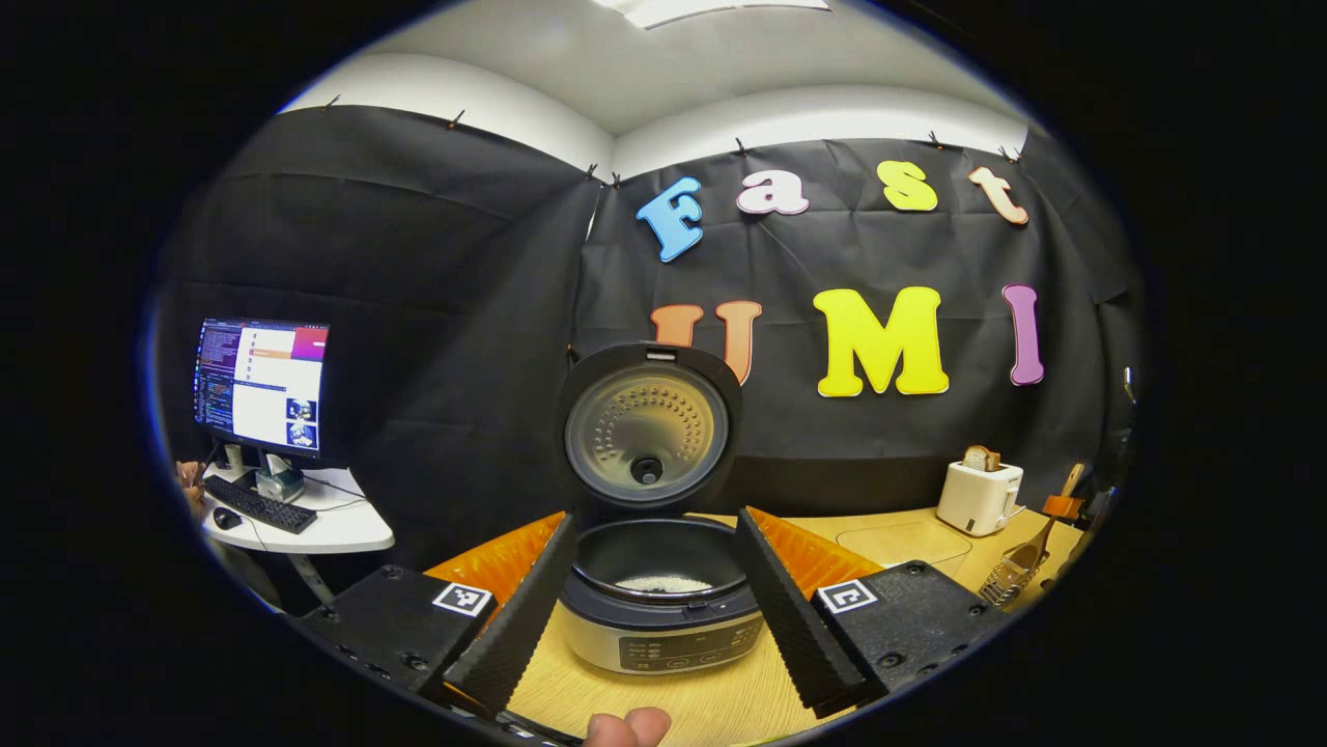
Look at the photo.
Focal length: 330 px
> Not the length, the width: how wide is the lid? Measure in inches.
8.1 inches
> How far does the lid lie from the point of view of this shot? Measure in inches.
14.1 inches
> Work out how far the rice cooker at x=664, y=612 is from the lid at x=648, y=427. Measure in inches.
8.8 inches
